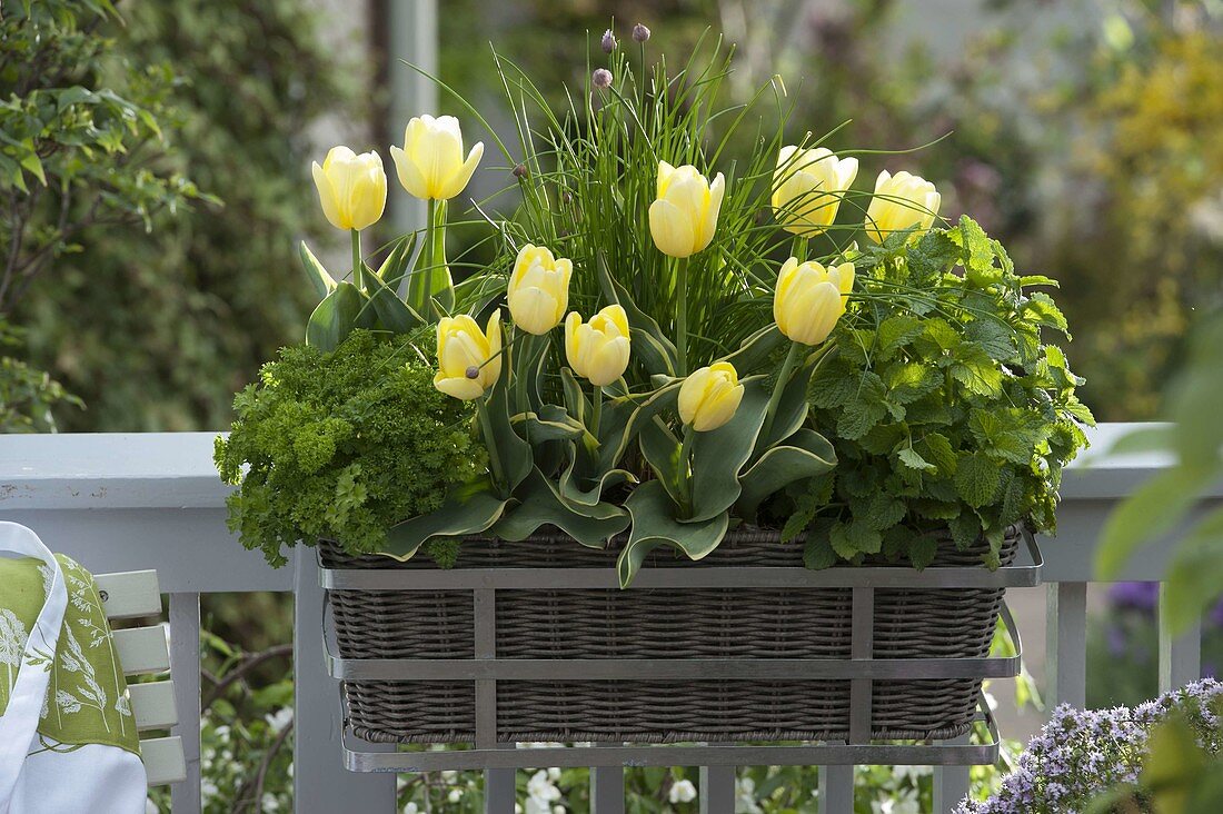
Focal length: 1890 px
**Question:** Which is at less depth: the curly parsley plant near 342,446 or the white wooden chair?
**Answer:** The curly parsley plant

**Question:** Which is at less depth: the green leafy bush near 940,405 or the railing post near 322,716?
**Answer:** The green leafy bush

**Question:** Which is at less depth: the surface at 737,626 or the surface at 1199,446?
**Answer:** The surface at 1199,446

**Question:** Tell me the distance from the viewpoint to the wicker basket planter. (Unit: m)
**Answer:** 1.64m

